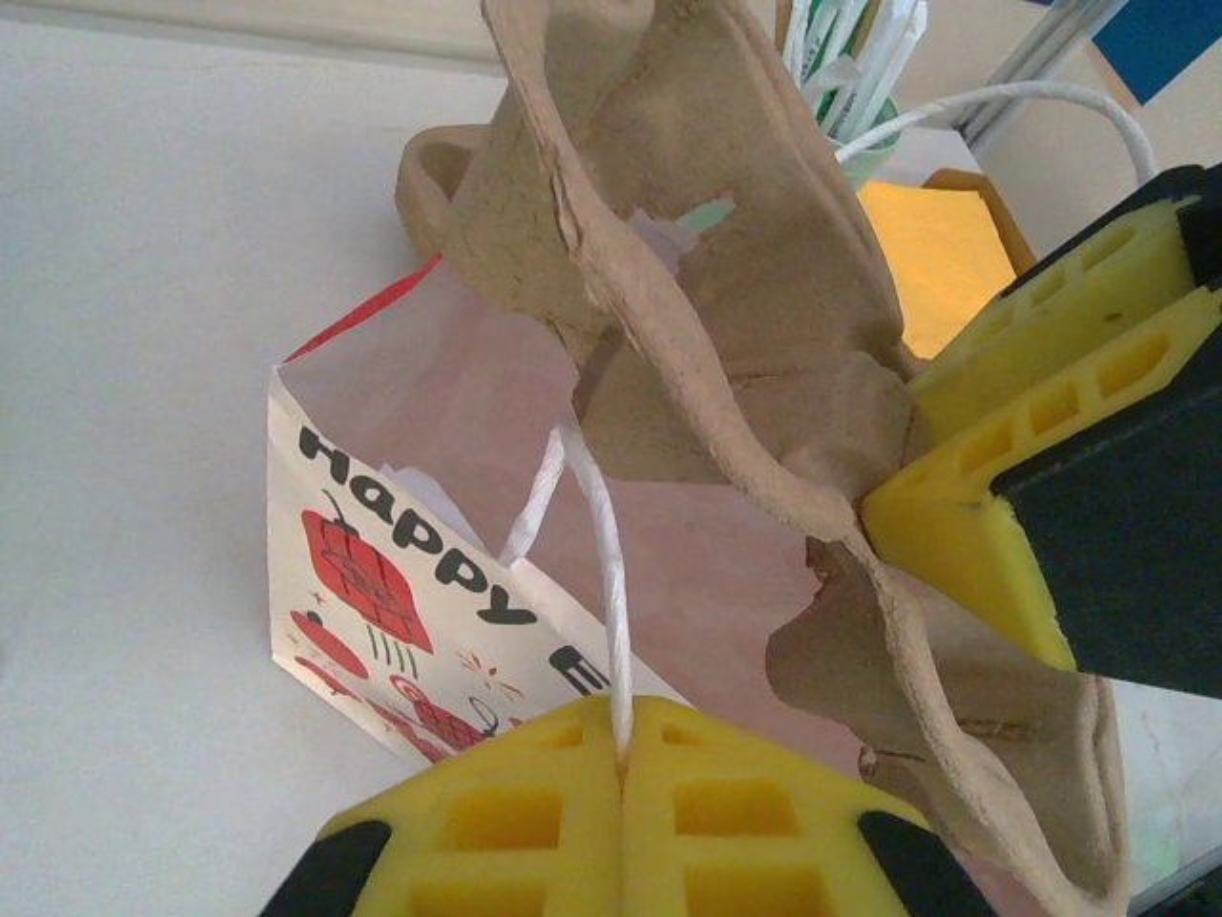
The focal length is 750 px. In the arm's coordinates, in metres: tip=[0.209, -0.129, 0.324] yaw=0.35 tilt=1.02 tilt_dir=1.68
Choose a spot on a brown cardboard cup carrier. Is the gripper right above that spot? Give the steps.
Brown cardboard cup carrier: pixel (707, 287)
Where the gripper would land: (381, 852)
Error right in the picture ≈ 0.033 m
Error up in the picture ≈ 0.107 m
Picture right, in the arm's axes = (cos(yaw), sin(yaw)) = (cos(0.35), sin(0.35)) = (0.939, 0.343)
Picture up, in the arm's axes = (-sin(yaw), cos(yaw)) = (-0.343, 0.939)
Move = error right · picture right + error up · picture up = 0.033 · (0.939, 0.343) + 0.107 · (-0.343, 0.939) = (-0.006, 0.112) m
Goal = tip + move = (0.209, -0.129) + (-0.006, 0.112) = (0.203, -0.017) m
Length of the move = √((-0.006)² + 0.112²) = 0.112 m
Lined up (within 0.02 m)? 0.112 ≥ 0.02, so no
